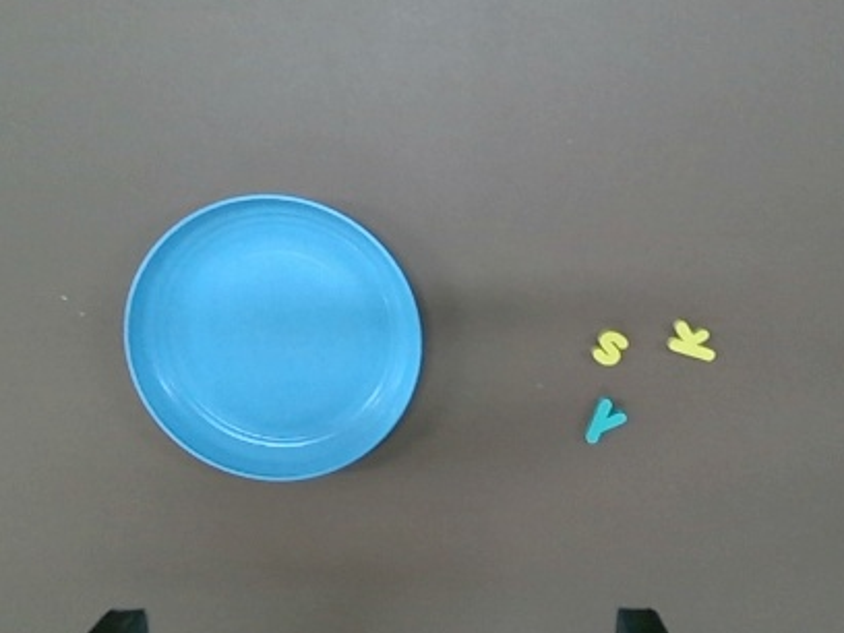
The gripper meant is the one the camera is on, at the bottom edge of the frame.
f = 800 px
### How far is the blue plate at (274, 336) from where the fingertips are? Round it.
41 cm from the fingertips.

